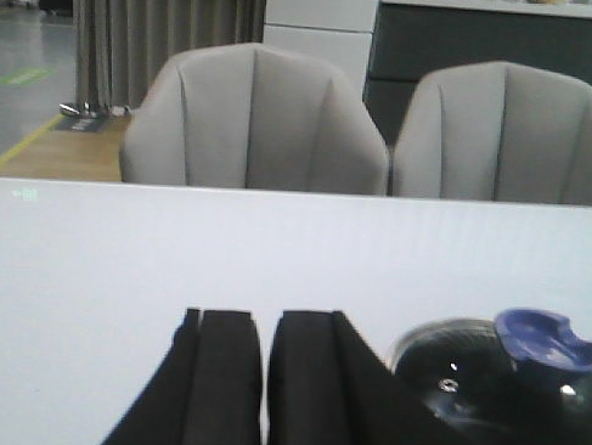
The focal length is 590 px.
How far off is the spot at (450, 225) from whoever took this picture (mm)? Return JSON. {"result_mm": 841}
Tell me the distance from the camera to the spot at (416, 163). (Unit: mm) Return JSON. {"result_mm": 1127}
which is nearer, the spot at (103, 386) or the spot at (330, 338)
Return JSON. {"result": "spot at (330, 338)"}
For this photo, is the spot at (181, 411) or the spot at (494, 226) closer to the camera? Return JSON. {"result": "spot at (181, 411)"}
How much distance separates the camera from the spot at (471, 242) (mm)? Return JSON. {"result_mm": 797}
